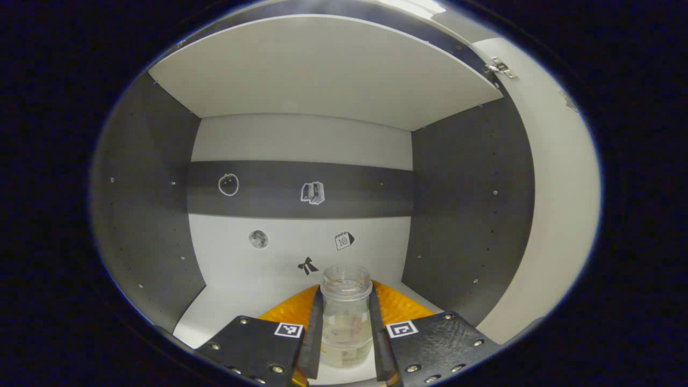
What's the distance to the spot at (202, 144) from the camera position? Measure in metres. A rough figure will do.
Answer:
It's 0.25 m away.
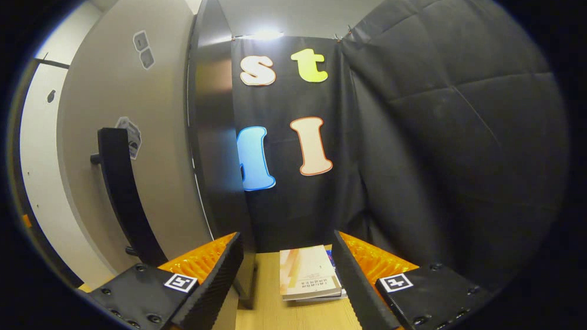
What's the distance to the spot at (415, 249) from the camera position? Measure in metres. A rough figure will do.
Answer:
It's 0.61 m away.
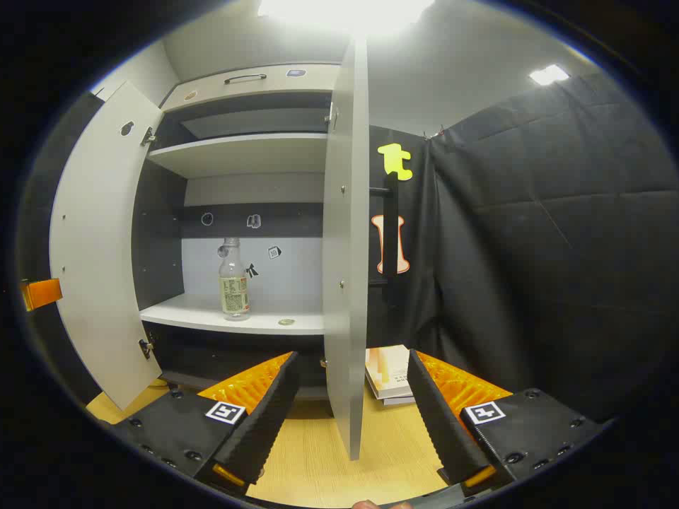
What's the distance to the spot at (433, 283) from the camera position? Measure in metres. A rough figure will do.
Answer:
It's 1.06 m away.
